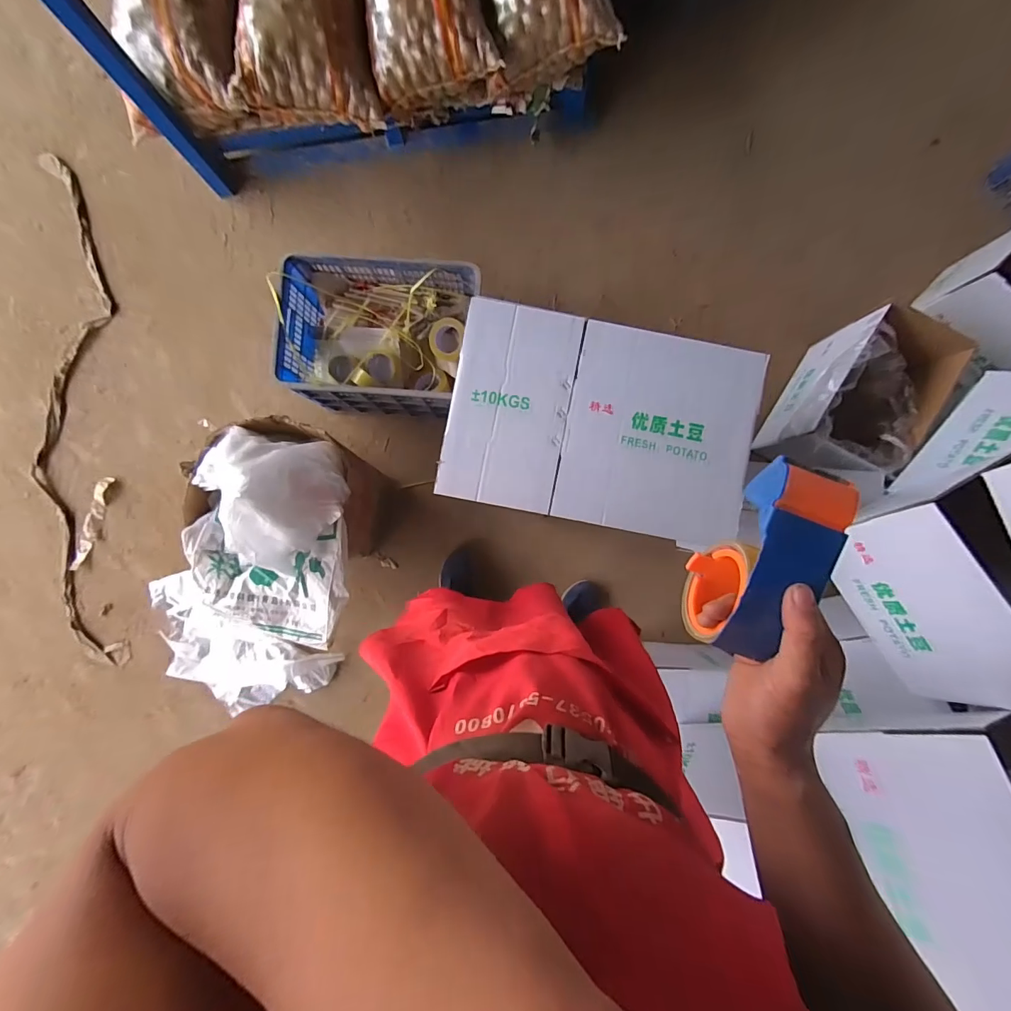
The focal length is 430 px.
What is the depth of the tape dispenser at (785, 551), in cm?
34.5
